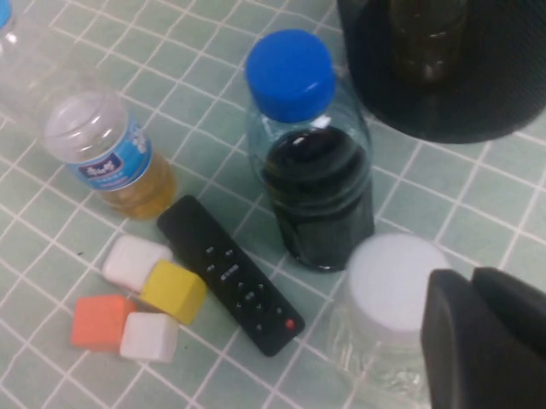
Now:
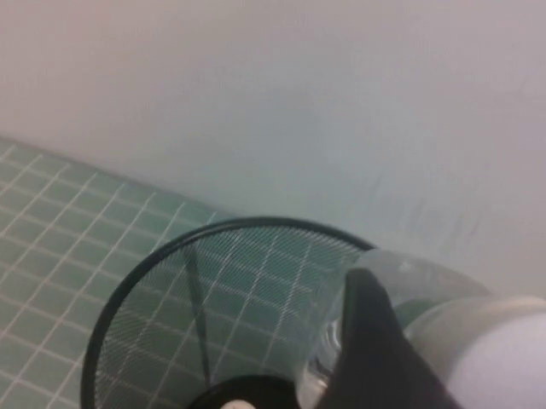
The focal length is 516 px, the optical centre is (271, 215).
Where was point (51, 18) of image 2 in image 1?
out of view
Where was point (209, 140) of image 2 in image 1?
out of view
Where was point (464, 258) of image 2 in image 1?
out of view
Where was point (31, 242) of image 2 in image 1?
out of view
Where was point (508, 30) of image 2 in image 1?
out of view
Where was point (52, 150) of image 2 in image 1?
out of view
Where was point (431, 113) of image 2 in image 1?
out of view
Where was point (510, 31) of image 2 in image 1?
out of view
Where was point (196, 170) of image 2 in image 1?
out of view
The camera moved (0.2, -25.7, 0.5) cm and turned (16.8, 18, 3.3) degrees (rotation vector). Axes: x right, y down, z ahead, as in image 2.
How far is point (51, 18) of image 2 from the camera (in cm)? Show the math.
Match in image 1: out of view, so can't triangulate
Estimated depth ≈ 56.3 cm
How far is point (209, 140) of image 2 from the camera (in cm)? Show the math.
Match in image 1: out of view, so can't triangulate
Estimated depth ≈ 60.2 cm
